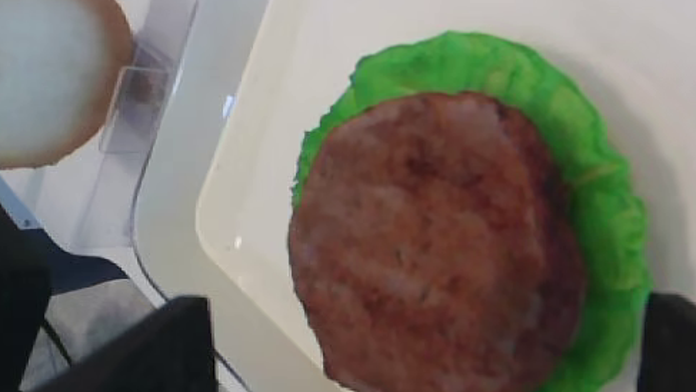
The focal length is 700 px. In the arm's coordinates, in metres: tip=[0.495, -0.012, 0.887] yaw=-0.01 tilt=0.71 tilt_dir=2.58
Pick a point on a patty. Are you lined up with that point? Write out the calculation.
Patty: pixel (439, 272)
Spot straight below the gripper: (558, 297)
Gap right in the picture ~ -0.027 m
Gap up in the picture ~ 0.005 m
Picture right, in the arm's axes = (cos(yaw), sin(yaw)) = (cos(-0.01), sin(-0.01)) = (1.000, -0.010)
Picture up, in the arm's axes = (-sin(yaw), cos(yaw)) = (0.010, 1.000)
Move = gap right * picture right + gap up * picture up = -0.027 * (1.000, -0.010) + 0.005 * (0.010, 1.000) = (-0.027, 0.005) m
Target = tip + move = (0.495, -0.012) + (-0.027, 0.005) = (0.468, -0.007) m
Distance to move = sqrt((-0.027)**2 + 0.005**2) = 0.027 m
Lined up (within 0.02 m)? 0.027 >= 0.02, so no
